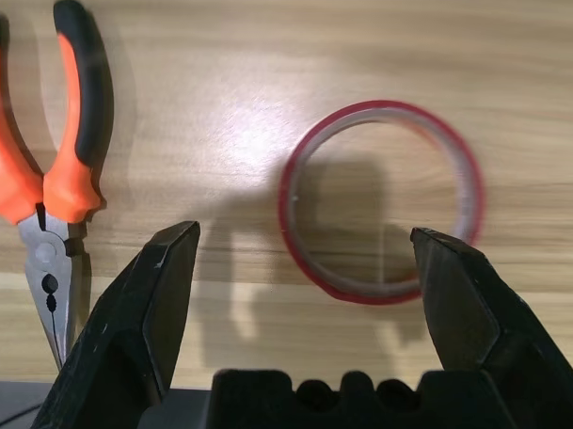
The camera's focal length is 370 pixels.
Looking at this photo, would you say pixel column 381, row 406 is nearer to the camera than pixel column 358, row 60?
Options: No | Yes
Yes
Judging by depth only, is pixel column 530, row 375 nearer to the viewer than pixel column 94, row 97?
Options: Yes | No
Yes
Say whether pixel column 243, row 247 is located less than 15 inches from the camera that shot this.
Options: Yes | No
Yes
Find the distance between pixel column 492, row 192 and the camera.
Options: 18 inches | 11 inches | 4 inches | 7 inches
7 inches
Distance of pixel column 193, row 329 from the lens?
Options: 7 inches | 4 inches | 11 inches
7 inches
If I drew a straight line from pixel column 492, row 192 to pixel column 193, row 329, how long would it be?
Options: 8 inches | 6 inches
6 inches
